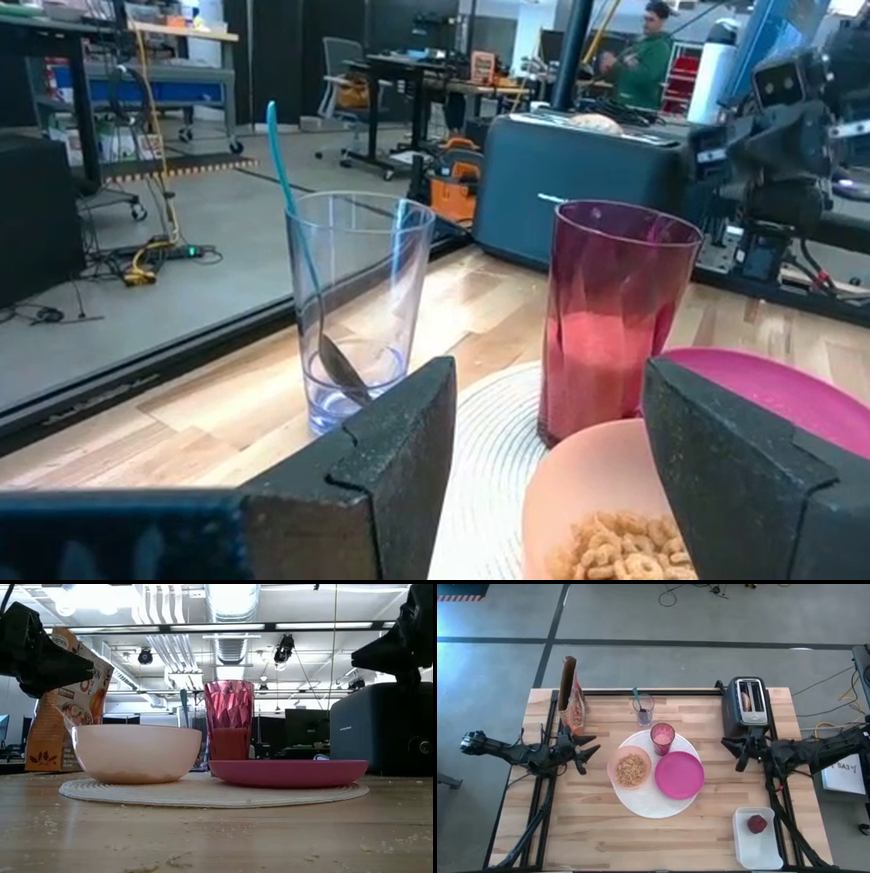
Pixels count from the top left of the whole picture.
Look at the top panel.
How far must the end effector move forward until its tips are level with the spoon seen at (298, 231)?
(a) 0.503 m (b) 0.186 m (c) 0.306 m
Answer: (b)
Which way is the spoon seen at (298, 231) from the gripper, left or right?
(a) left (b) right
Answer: (a)
